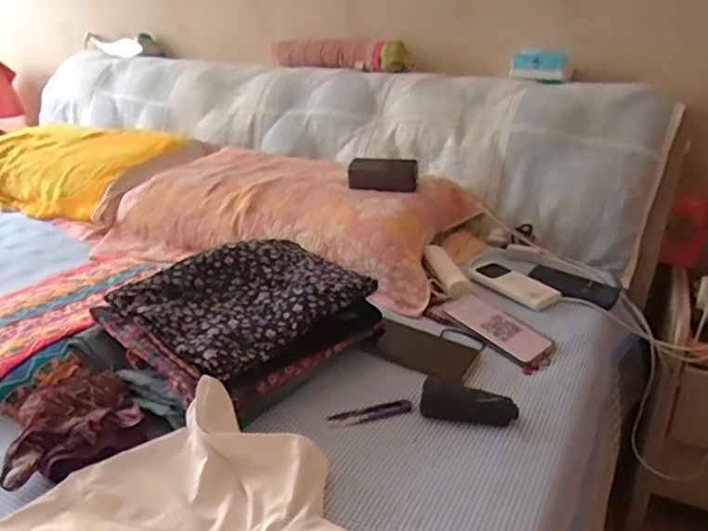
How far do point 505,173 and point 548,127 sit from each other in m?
0.123

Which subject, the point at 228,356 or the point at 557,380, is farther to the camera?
the point at 557,380

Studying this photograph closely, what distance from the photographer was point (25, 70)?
2.143 m

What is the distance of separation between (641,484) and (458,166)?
0.716 metres

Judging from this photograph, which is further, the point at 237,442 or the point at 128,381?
the point at 128,381

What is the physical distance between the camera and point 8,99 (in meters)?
2.091

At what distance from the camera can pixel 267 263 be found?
76.8 centimetres

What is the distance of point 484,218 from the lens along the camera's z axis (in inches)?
45.82

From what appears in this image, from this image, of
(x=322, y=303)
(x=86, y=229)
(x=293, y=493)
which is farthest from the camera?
(x=86, y=229)

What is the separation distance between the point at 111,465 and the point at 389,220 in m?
0.579

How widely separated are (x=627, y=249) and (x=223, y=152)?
2.919ft

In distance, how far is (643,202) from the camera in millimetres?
1079

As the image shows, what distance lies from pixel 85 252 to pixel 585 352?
2.919 feet

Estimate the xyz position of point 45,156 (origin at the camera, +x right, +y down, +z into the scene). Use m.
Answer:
(-0.727, -0.258, 1.331)

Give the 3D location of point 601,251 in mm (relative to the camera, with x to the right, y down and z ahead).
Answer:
(477, -28, 1086)

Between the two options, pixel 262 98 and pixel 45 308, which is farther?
pixel 262 98

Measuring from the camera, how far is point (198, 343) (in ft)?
2.036

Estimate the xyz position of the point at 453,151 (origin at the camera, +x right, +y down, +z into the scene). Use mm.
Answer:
(216, -246, 1217)

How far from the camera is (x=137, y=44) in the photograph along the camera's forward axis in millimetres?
1802

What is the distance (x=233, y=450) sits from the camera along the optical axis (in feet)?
1.833

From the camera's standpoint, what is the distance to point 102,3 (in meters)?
1.966

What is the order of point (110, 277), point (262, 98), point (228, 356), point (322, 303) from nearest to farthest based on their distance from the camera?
1. point (228, 356)
2. point (322, 303)
3. point (110, 277)
4. point (262, 98)

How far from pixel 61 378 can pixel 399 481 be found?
39.8cm
